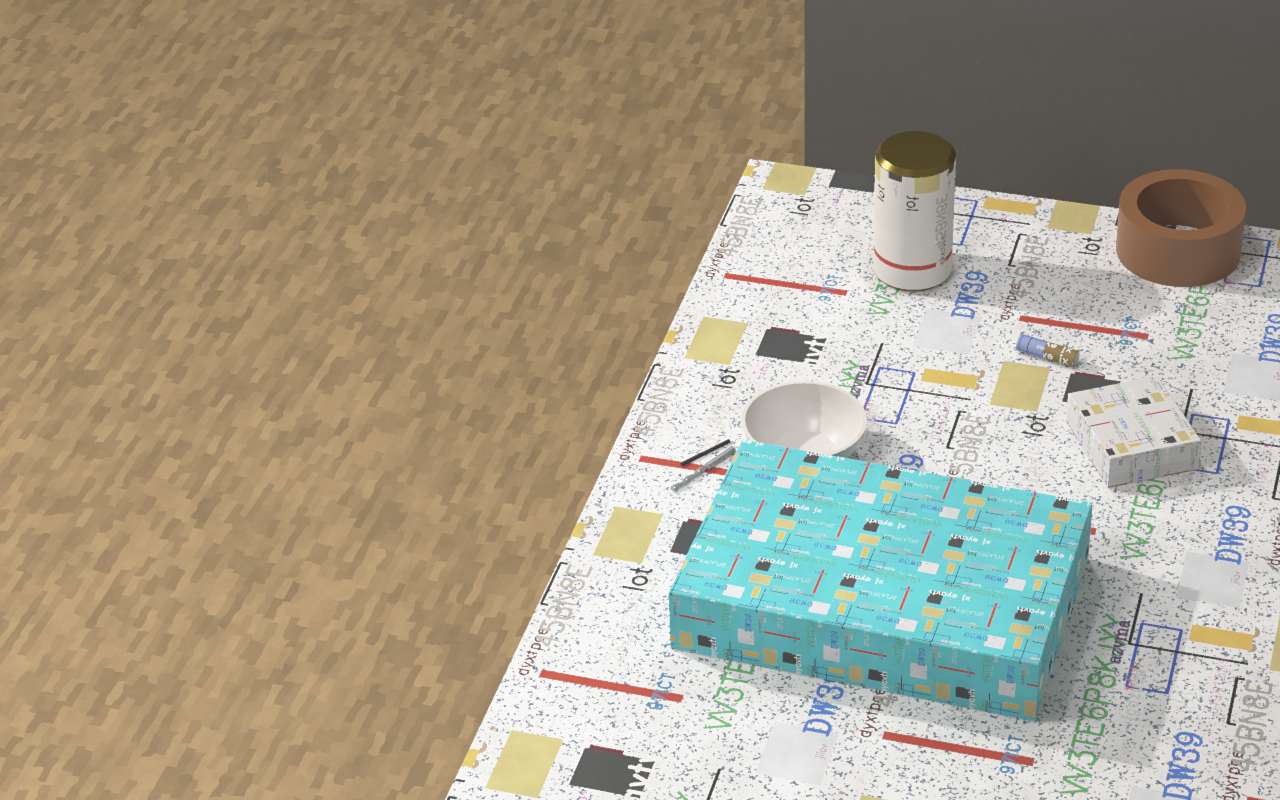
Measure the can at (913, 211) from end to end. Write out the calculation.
True span ≈ 13.4 cm
Opposite edges: (912, 291), (916, 131)
Span in pixels = √((916 - 912)² + (291 - 131)²) = 160 px
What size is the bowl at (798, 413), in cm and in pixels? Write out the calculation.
True span ≈ 9.5 cm
Opposite edges: (746, 404), (865, 426)
Span in pixels = √((865 - 746)² + (426 - 404)²) = 121 px
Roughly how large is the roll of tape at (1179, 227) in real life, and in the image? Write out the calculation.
True span ≈ 10.2 cm
Opposite edges: (1118, 223), (1243, 233)
Span in pixels = √((1243 - 1118)² + (233 - 223)²) = 125 px
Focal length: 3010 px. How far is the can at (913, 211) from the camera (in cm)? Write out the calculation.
Distance = focal length · true span / span in pixels = 3010 · 13.4 / 160 = 252.1 cm
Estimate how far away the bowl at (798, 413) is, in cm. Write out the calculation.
Distance = focal length · true span / span in pixels = 3010 · 9.5 / 121 = 236.3 cm
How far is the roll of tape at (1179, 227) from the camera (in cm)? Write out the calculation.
Distance = focal length · true span / span in pixels = 3010 · 10.2 / 125 = 245.6 cm
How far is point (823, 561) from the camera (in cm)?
217.2
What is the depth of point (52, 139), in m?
4.461
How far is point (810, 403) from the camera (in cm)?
237.4
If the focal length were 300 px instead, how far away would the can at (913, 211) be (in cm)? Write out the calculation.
Distance = focal length · true span / span in pixels = 300 · 13.4 / 160 = 25.1 cm
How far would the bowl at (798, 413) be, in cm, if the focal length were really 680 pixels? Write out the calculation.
Distance = focal length · true span / span in pixels = 680 · 9.5 / 121 = 53.4 cm
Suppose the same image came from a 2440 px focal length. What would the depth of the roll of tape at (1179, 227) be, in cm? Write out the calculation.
Distance = focal length · true span / span in pixels = 2440 · 10.2 / 125 = 199.1 cm
